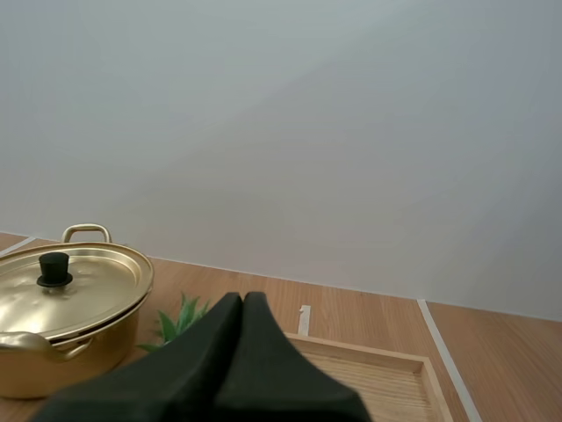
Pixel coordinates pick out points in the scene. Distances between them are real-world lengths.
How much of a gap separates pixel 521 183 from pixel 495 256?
10.2 cm

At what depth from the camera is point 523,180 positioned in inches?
16.56

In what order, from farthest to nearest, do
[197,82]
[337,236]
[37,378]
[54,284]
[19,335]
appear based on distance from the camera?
[337,236] → [197,82] → [54,284] → [37,378] → [19,335]

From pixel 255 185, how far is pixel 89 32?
0.29 meters

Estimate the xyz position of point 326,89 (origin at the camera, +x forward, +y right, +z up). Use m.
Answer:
(0.415, 0.053, 0.153)

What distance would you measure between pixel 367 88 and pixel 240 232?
0.844 feet

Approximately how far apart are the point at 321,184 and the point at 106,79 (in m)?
0.32

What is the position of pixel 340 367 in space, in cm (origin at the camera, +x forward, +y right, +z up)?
(33.9, 5.7, -15.4)

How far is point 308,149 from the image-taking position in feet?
1.45

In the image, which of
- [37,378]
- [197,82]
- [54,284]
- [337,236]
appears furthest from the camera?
[337,236]

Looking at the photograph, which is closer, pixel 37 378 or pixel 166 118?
pixel 37 378

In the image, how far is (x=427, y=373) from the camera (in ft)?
1.06

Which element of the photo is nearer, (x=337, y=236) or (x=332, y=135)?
(x=332, y=135)

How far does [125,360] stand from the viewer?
329 millimetres

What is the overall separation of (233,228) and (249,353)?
1.408 ft

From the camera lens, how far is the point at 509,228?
1.451 ft

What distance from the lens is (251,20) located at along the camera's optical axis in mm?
400

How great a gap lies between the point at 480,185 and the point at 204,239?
0.38 m

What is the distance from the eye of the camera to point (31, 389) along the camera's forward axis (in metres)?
0.27

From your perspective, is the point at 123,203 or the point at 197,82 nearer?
the point at 197,82

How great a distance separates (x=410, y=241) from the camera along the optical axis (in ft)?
1.53

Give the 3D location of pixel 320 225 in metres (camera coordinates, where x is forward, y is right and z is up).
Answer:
(0.475, 0.053, -0.015)

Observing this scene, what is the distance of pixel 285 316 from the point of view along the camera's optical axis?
16.79 inches
